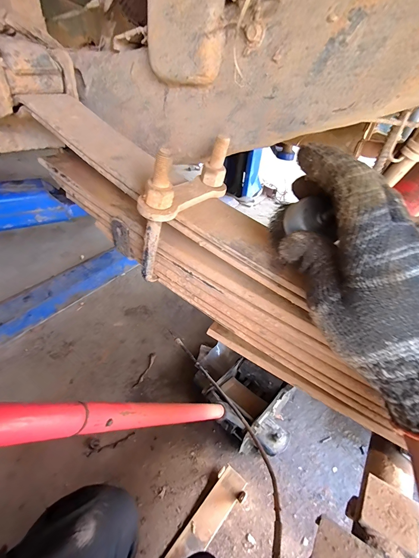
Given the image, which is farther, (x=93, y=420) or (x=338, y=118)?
(x=93, y=420)

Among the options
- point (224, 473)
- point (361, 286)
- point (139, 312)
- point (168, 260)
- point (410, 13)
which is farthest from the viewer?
point (139, 312)

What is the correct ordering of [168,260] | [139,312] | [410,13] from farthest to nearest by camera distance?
[139,312] → [168,260] → [410,13]

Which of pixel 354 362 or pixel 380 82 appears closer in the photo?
pixel 354 362

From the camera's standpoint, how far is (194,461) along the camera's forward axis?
2.581 ft

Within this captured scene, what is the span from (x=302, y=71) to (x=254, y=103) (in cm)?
4.8

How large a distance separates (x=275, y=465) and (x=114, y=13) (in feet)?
3.525

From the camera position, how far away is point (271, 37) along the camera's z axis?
22.7 centimetres

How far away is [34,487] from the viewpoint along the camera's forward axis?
69.5cm

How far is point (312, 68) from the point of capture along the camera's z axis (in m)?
0.221

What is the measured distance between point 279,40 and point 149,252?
0.215m

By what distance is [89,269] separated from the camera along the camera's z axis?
1.349 m

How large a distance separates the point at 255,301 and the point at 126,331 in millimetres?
991

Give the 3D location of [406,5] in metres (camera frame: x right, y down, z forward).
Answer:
(0.130, -0.181, 0.179)

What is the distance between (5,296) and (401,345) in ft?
4.917

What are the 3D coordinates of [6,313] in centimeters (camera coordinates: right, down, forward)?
(-81.7, 13.8, 108.7)

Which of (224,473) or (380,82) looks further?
(224,473)

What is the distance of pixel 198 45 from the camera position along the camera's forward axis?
0.805ft

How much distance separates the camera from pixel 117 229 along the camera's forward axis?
0.300 meters

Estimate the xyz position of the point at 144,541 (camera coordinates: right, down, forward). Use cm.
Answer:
(-15.3, 62.1, 63.8)

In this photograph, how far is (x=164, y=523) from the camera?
0.668 m

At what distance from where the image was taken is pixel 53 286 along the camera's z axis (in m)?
1.215

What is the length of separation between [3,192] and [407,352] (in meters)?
0.548
